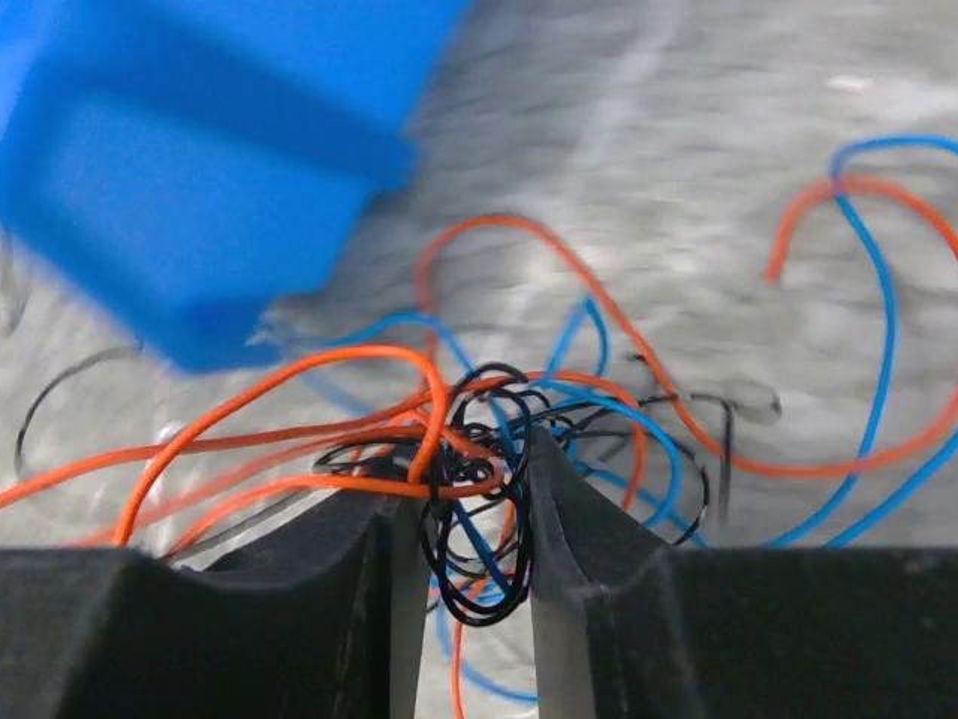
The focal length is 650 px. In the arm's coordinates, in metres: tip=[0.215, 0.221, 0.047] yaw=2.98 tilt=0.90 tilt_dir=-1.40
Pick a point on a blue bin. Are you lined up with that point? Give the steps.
Blue bin: at (163, 134)
Spot straight below the gripper: (536, 418)
Offset right in the image ≈ -0.039 m
Offset up in the image ≈ 0.060 m
Image right, in the arm's axes = (cos(yaw), sin(yaw)) = (cos(2.98), sin(2.98)) = (-0.987, 0.161)
Image up, in the arm's axes = (-sin(yaw), cos(yaw)) = (-0.161, -0.987)
Move = offset right · image right + offset up · image up = -0.039 · (-0.987, 0.161) + 0.060 · (-0.161, -0.987) = (0.029, -0.065) m
Goal = tip + move = (0.215, 0.221) + (0.029, -0.065) = (0.244, 0.156) m
Distance to move = √(0.029² + (-0.065)²) = 0.071 m
Lined up (within 0.02 m)? 0.071 ≥ 0.02, so no
